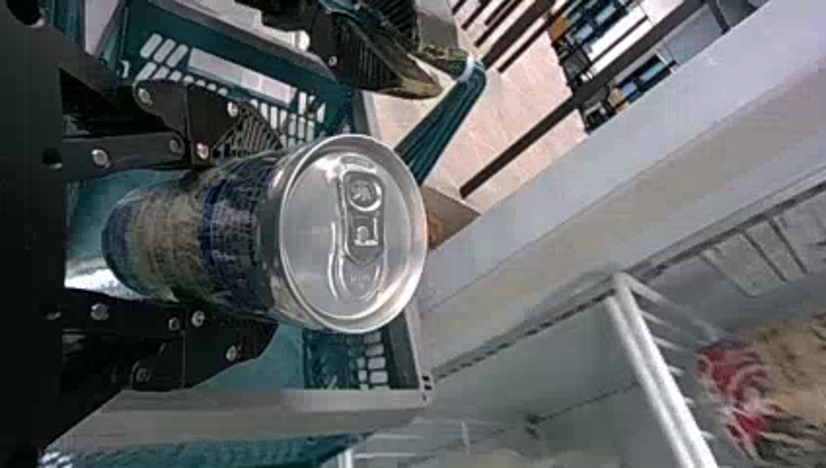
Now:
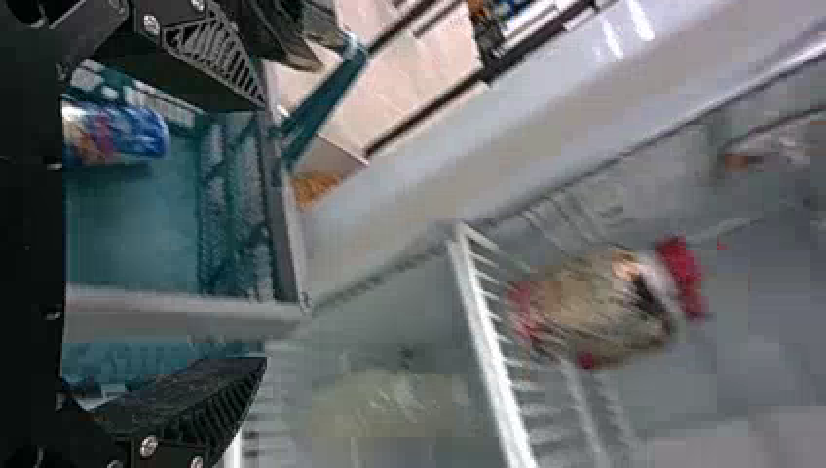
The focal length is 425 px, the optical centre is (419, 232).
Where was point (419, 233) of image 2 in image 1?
[561, 287]
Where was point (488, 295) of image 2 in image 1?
[672, 370]
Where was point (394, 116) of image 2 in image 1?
[486, 153]
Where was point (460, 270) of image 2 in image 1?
[631, 336]
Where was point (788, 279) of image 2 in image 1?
out of view
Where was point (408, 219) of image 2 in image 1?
[547, 271]
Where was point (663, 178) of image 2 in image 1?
out of view
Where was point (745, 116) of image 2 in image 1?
out of view
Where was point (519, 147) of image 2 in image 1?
[705, 166]
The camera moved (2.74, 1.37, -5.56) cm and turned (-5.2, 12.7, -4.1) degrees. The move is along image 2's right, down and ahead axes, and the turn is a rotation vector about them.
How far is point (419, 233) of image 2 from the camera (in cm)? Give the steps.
In image 1: (561, 287)
Lens distortion: small
With the camera's turn undone = (561, 287) rotated by (5.2, -12.7, 4.1) degrees = (459, 253)
Disparity in x = 459 - 419 = 40 px
Pixels from centre = 459 - 419 = 40 px
Depth = (focal length · move right - pixels from centre · move ahead) / disparity = (425 · 2.74 - 40 · (-5.56)) / 40 = (1164.5 - (-222.4)) / 40 = 1386.9 / 40 = 34.7 cm
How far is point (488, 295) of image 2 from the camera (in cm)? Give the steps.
In image 1: (672, 370)
Lens distortion: small
With the camera's turn undone = (672, 370) rotated by (5.2, -12.7, 4.1) degrees = (546, 330)
Disparity in x = 546 - 488 = 58 px
Pixels from centre = 546 - 419 = 127 px
Depth = (focal length · move right - pixels from centre · move ahead) / disparity = (425 · 2.74 - 127 · (-5.56)) / 58 = (1164.5 - (-706.12)) / 58 = 1870.62 / 58 = 32.3 cm
